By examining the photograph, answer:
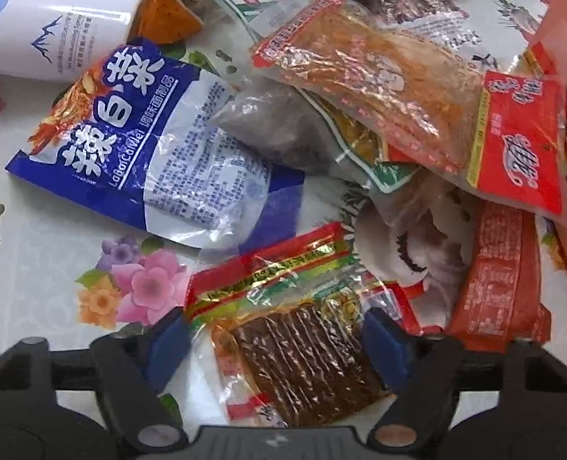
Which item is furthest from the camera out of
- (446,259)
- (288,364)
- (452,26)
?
(452,26)

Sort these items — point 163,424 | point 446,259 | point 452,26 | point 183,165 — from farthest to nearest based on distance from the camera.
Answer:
point 452,26 → point 446,259 → point 183,165 → point 163,424

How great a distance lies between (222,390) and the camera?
6.01 inches

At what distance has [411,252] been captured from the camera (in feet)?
0.642

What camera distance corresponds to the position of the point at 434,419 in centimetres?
6.4

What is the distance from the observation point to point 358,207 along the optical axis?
0.205 metres

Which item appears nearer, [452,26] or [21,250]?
[21,250]

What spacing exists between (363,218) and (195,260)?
86mm

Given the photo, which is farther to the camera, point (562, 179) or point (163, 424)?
point (562, 179)

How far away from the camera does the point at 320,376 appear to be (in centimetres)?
14.8

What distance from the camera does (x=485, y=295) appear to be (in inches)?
6.69

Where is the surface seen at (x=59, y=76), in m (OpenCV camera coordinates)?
(-0.128, -0.088, 0.192)

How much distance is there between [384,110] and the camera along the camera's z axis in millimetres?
170

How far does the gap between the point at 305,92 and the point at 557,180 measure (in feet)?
0.420

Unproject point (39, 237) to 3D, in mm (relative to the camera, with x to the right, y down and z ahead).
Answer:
(-120, 4, 173)

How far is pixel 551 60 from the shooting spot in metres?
0.193

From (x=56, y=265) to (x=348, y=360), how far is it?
13.8 centimetres

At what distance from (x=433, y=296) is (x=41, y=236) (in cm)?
19.5

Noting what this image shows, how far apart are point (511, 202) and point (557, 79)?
107 mm

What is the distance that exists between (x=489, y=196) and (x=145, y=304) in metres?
0.155

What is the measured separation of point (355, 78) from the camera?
17.4cm

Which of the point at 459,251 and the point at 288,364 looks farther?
the point at 459,251

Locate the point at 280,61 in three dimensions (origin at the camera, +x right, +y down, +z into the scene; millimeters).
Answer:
(-1, -76, 170)
